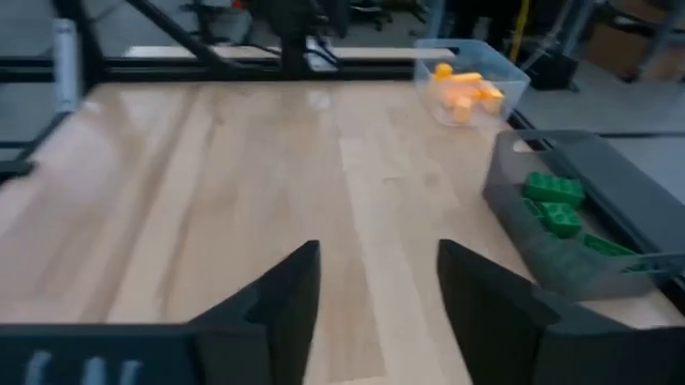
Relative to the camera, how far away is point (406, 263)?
14.11 inches

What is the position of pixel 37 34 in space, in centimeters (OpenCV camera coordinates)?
(-236.6, -124.6, 266.5)

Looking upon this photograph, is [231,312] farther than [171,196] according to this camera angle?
No

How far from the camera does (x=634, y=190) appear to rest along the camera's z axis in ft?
1.22

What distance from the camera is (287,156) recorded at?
0.48m

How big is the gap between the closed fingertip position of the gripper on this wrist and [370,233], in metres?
0.28

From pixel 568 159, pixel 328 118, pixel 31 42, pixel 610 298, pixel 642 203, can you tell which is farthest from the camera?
pixel 31 42

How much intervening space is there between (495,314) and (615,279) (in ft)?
1.03

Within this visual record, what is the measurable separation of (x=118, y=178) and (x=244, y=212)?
177mm

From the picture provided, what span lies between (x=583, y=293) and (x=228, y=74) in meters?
0.63

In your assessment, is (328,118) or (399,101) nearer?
(328,118)

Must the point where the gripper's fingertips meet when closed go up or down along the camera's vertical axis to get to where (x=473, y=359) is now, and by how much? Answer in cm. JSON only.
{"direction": "down", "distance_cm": 2.1}

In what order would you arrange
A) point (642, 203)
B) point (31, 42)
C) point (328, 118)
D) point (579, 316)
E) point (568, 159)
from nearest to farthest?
point (579, 316) < point (642, 203) < point (568, 159) < point (328, 118) < point (31, 42)

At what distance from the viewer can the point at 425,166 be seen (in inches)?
19.10

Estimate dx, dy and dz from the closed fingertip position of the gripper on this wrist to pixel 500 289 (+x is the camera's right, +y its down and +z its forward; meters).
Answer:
(0.022, 0.001, -0.038)

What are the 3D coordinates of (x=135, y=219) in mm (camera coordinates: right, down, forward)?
(-230, 28, 382)

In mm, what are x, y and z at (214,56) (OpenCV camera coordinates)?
(-235, -255, 633)

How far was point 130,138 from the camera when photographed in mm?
498

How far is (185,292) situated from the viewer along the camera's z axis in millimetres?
320

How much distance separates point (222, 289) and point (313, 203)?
143 mm

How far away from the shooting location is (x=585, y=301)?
13.09 inches

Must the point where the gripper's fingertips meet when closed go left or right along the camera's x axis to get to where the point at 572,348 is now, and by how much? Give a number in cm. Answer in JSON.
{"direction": "right", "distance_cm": 2.3}

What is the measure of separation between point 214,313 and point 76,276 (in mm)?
354

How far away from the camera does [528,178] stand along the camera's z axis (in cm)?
43.8

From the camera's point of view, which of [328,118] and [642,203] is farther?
[328,118]

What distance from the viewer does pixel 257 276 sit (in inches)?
13.26

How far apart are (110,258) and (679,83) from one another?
163.80 inches
